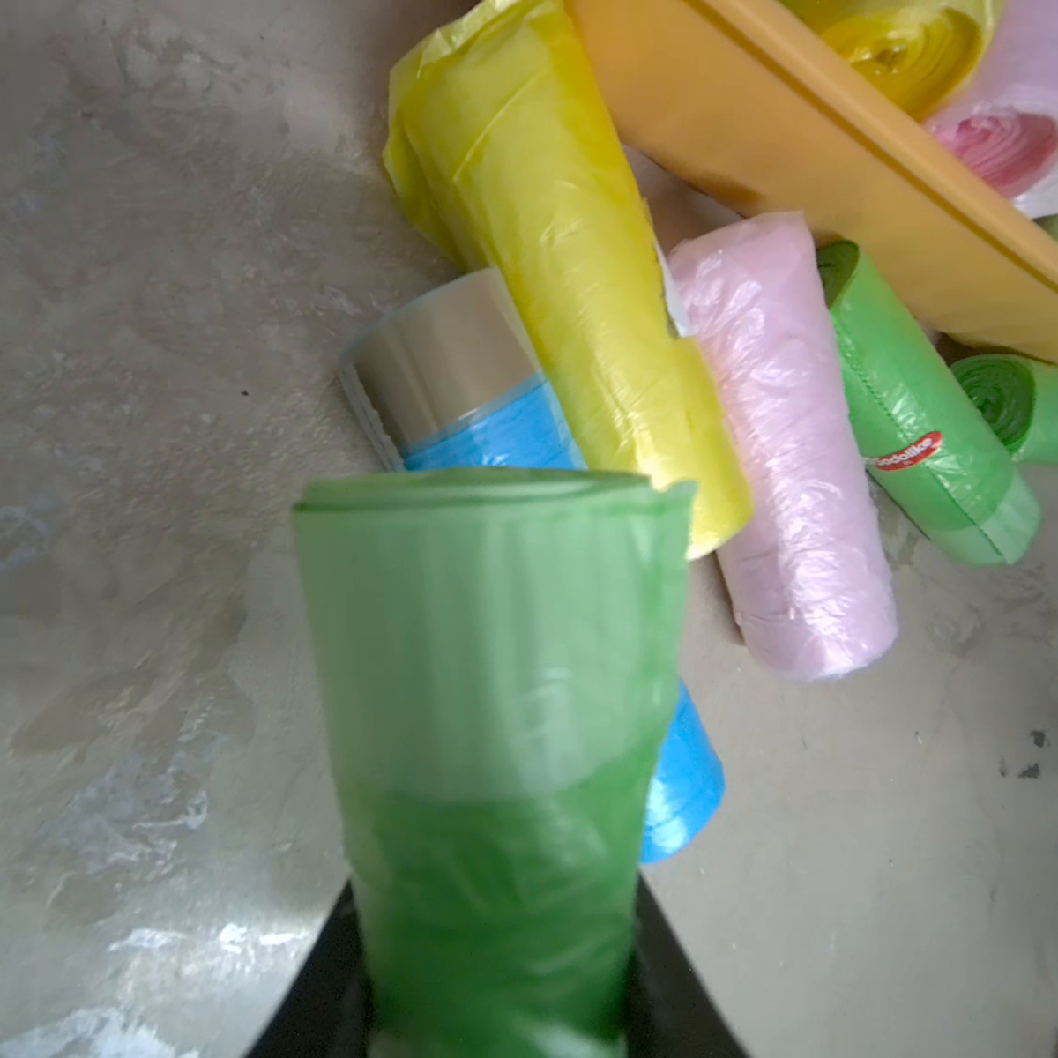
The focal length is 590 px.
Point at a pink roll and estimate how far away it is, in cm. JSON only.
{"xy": [804, 567], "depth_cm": 18.1}
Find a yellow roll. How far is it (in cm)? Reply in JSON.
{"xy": [504, 160], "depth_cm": 13.7}
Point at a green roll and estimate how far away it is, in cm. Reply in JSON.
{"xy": [940, 460], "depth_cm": 21.8}
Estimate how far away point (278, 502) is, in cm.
14.9
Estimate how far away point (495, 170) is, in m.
0.14
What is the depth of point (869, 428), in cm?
21.5
